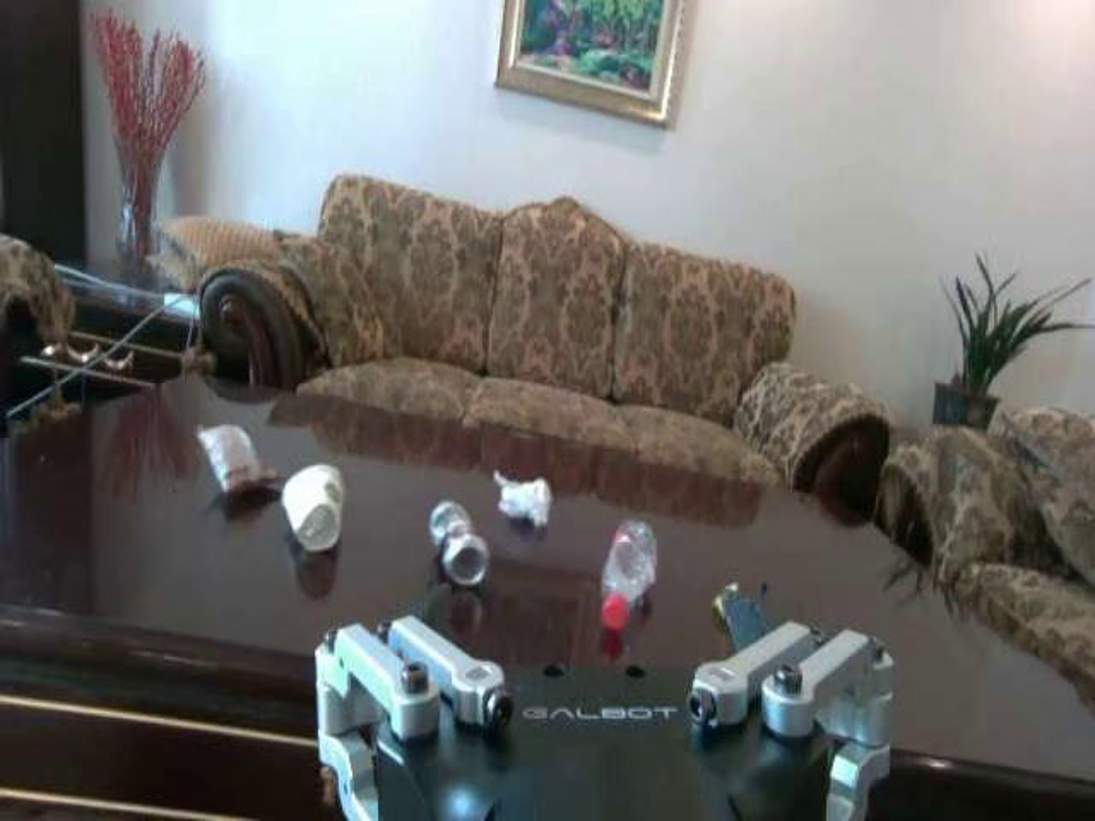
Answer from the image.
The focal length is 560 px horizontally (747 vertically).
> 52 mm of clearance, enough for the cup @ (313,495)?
nope
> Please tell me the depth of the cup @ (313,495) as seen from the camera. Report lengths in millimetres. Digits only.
770
